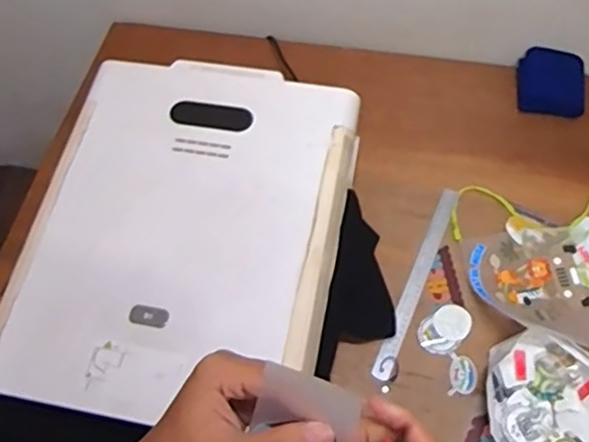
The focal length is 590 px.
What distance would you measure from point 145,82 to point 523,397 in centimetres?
70.0

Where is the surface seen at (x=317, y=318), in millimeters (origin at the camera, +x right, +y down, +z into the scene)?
(28, 120, 731)

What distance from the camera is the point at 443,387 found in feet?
2.741

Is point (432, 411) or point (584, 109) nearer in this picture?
point (432, 411)

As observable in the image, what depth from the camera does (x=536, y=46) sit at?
3.474ft

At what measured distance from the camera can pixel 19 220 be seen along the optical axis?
955mm

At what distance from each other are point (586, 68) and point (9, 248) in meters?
1.034

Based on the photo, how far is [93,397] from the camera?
0.681 meters

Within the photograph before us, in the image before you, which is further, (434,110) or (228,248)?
(434,110)

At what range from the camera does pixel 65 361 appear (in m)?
0.701

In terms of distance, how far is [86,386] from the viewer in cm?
68.7

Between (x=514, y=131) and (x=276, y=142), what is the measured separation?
1.525ft

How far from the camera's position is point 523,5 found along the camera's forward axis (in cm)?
102.3

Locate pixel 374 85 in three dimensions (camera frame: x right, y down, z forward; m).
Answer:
(0.147, -0.248, 1.077)

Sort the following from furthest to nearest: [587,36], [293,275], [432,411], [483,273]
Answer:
[587,36], [483,273], [432,411], [293,275]

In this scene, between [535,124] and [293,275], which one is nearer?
[293,275]

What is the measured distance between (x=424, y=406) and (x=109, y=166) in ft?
1.805

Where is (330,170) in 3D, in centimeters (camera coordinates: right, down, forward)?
(4.9, -6.9, 80.1)

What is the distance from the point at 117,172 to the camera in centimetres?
80.4

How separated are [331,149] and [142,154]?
10.44 inches

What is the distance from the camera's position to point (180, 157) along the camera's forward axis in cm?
81.9

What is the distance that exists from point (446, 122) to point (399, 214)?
8.21 inches

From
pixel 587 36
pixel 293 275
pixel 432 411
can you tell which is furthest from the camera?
pixel 587 36
